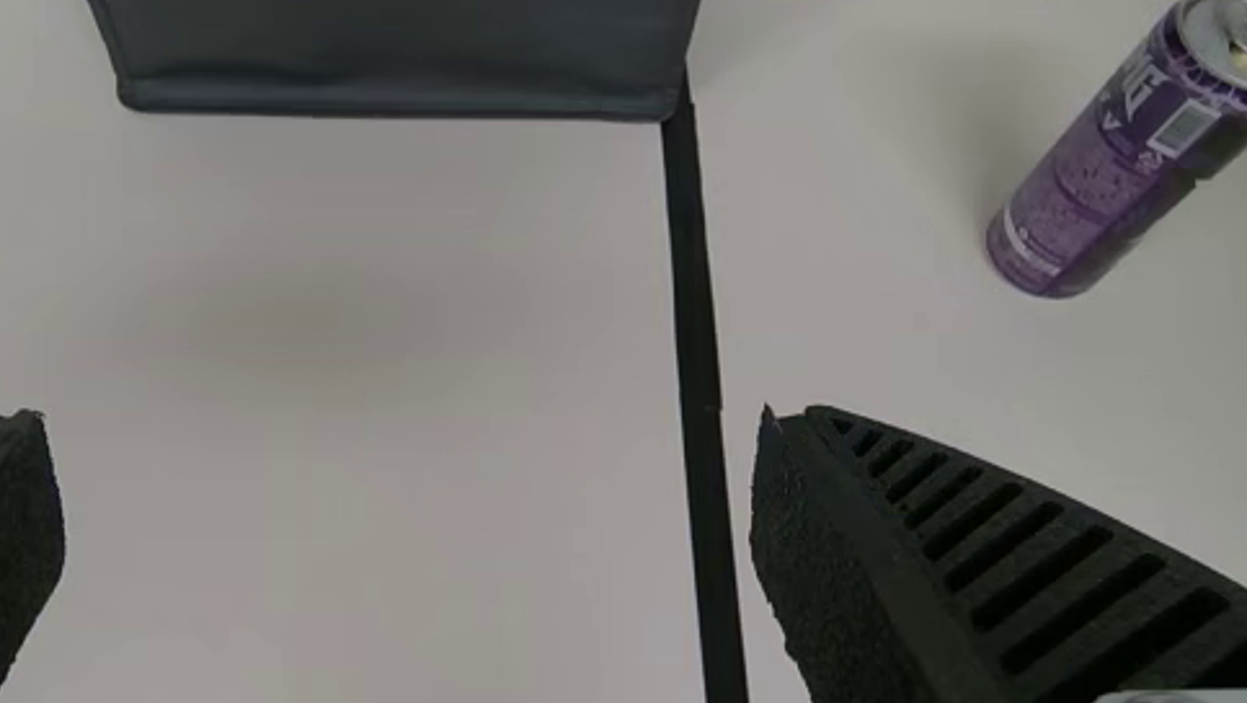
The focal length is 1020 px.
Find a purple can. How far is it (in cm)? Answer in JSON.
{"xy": [1134, 156], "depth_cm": 40.7}
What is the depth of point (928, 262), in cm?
50.5
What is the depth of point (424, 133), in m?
0.53
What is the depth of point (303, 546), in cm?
43.9
